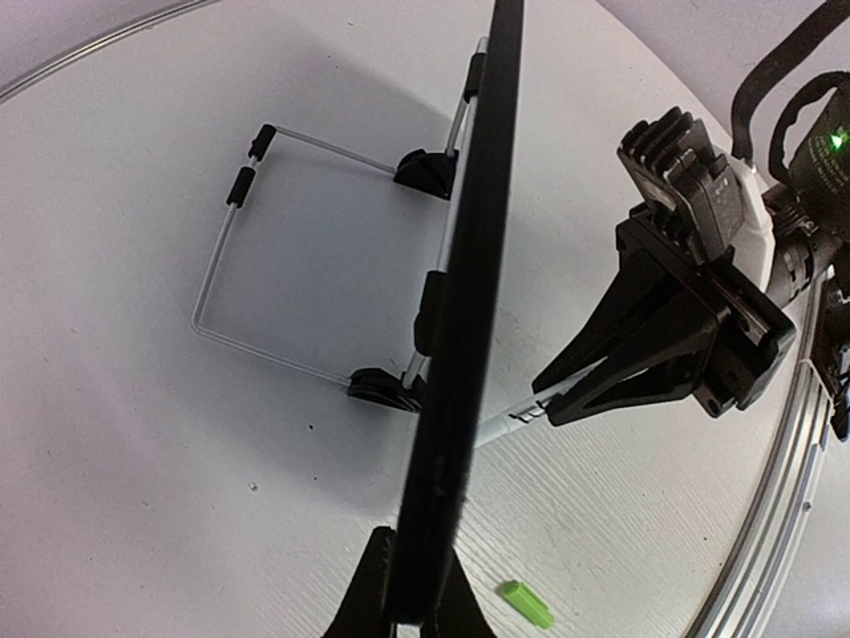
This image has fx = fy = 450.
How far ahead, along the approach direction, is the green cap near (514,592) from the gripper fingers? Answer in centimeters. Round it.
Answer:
Roughly 8 centimeters.
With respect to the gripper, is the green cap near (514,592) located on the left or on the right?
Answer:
The green cap near (514,592)? right.
